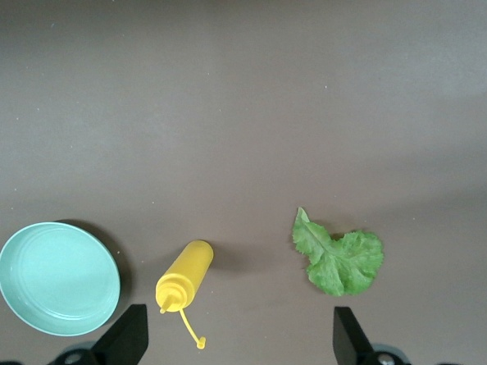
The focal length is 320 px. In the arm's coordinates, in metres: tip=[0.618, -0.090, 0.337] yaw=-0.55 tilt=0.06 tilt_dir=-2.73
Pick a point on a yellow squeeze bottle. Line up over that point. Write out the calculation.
Yellow squeeze bottle: pixel (177, 286)
Where the gripper would land: (263, 200)
Error right in the image ≈ -0.099 m
Error up in the image ≈ -0.079 m
Image right, in the arm's axes = (cos(yaw), sin(yaw)) = (cos(-0.55), sin(-0.55)) = (0.853, -0.523)
Image up, in the arm's axes = (-sin(yaw), cos(yaw)) = (0.523, 0.853)
Move = error right × image right + error up × image up = -0.099 × (0.853, -0.523) + (-0.079) × (0.523, 0.853) = (-0.126, -0.016) m
Goal = tip + move = (0.618, -0.090) + (-0.126, -0.016) = (0.492, -0.106) m
Length of the move = √((-0.126)² + (-0.016)²) = 0.127 m
Lined up already (within 0.02 m)? 0.127 ≥ 0.02, so no
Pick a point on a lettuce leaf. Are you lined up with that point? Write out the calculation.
Lettuce leaf: pixel (345, 264)
Where the gripper would land: (263, 200)
Error right in the image ≈ 0.132 m
Error up in the image ≈ -0.106 m
Image right, in the arm's axes = (cos(yaw), sin(yaw)) = (cos(-0.55), sin(-0.55)) = (0.853, -0.523)
Image up, in the arm's axes = (-sin(yaw), cos(yaw)) = (0.523, 0.853)
Move = error right × image right + error up × image up = 0.132 × (0.853, -0.523) + (-0.106) × (0.523, 0.853) = (0.057, -0.159) m
Goal = tip + move = (0.618, -0.090) + (0.057, -0.159) = (0.675, -0.249) m
Length of the move = √(0.057² + (-0.159)²) = 0.169 m
Lined up (within 0.02 m)? 0.169 ≥ 0.02, so no
